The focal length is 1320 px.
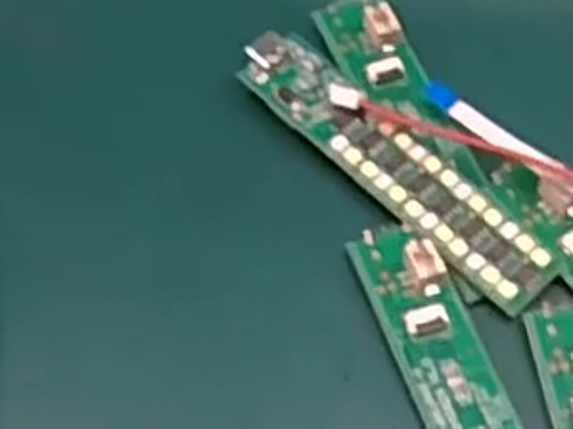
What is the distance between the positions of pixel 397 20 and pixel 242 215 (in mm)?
61

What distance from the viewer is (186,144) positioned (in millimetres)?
297

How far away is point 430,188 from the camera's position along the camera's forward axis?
11.17 inches

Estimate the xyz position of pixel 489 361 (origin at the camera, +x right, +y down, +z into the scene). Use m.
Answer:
(0.041, 0.030, 0.266)

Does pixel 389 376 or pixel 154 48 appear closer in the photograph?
pixel 389 376

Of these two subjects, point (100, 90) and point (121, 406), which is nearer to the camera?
point (121, 406)

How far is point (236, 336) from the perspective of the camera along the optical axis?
27.2 centimetres

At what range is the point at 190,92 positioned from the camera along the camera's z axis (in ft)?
0.997

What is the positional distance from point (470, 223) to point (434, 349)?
0.100ft

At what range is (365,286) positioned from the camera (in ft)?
0.903

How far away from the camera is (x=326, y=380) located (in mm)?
267

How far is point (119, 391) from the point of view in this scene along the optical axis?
0.869 feet

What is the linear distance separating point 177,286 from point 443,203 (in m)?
0.059

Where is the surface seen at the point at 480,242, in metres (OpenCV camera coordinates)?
(0.041, 0.006, 0.277)

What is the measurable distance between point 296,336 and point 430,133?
2.20 inches

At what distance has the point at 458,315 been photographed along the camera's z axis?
270 millimetres

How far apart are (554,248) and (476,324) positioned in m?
0.025

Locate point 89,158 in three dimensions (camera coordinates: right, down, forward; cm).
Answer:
(-4.4, -1.3, 29.6)

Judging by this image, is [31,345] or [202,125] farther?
[202,125]

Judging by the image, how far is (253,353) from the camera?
27.0cm

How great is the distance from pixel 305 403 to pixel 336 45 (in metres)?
0.089
